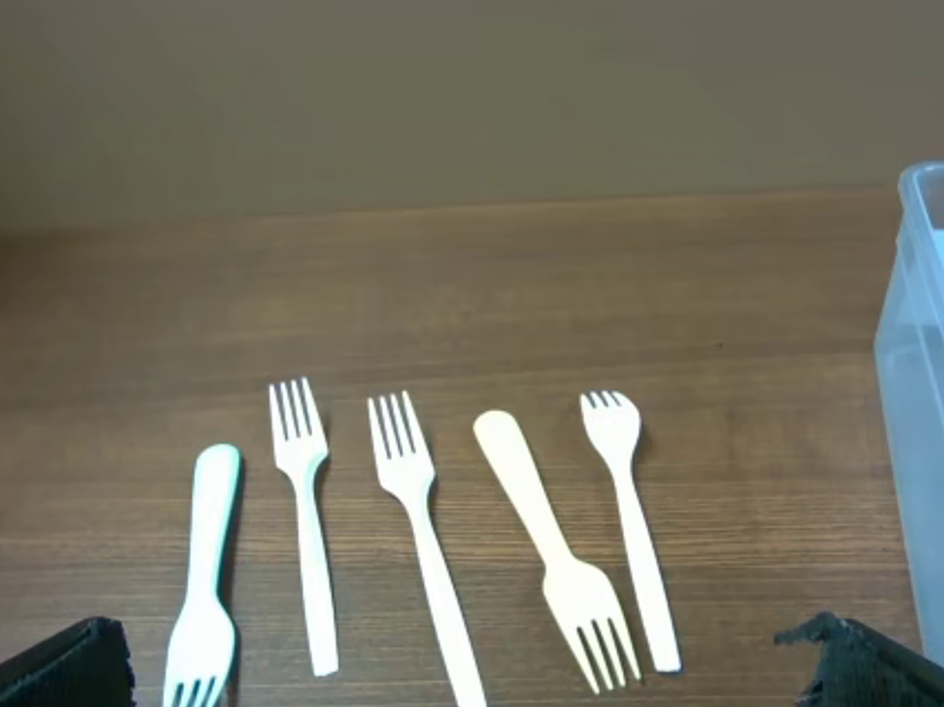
After a quarter turn counterclockwise, is the white fork near (x=301, y=442) above or below the pale handle near (x=498, y=429)?
below
With x increasing toward the image's left edge, which of the white fork near (x=301, y=442) or the pale handle near (x=498, y=429) has the larger x?
the white fork
